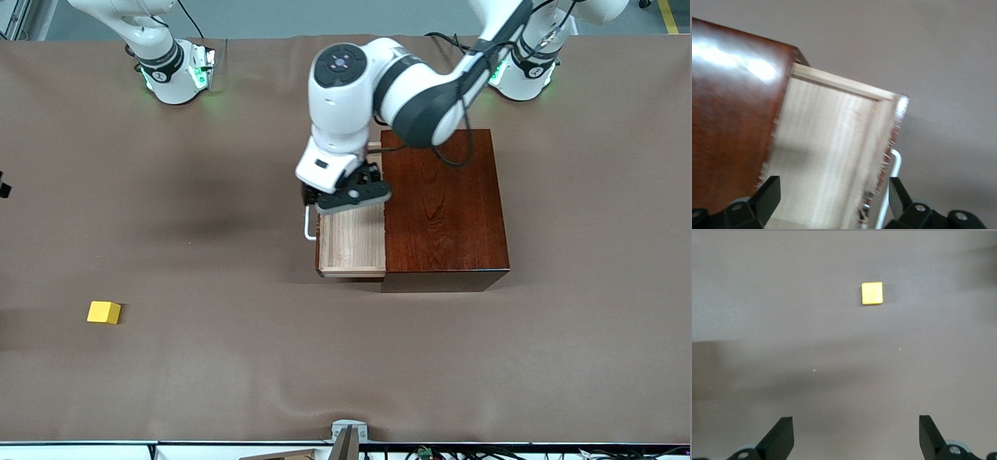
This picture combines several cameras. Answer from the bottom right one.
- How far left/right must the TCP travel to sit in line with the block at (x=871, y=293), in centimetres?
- About 1.8 centimetres right, I think.
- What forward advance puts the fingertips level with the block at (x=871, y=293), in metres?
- Estimated 0.372 metres.
